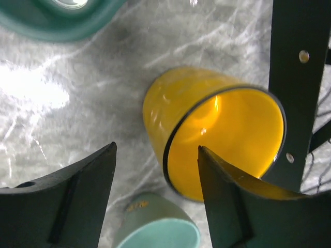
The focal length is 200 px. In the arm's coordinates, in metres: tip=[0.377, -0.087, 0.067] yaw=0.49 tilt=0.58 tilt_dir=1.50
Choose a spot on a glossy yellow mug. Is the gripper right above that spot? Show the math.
Glossy yellow mug: pixel (207, 139)
Going straight down, the gripper lands at: (156, 149)
Gap right in the image ~ 0.062 m
Gap up in the image ~ -0.018 m (measured in the arm's xy plane; from this camera angle, the point appears above the landing spot)
Image right, in the arm's axes = (cos(yaw), sin(yaw)) = (cos(0.49), sin(0.49)) = (0.882, 0.471)
Image up, in the arm's axes = (-sin(yaw), cos(yaw)) = (-0.471, 0.882)
Move = gap right * image right + gap up * image up = 0.062 * (0.882, 0.471) + (-0.018) * (-0.471, 0.882) = (0.063, 0.013) m
Goal = tip + move = (0.377, -0.087) + (0.063, 0.013) = (0.440, -0.074) m
Length of the move = sqrt(0.063**2 + 0.013**2) = 0.064 m
Lined up (within 0.02 m)? 0.064 >= 0.02, so no
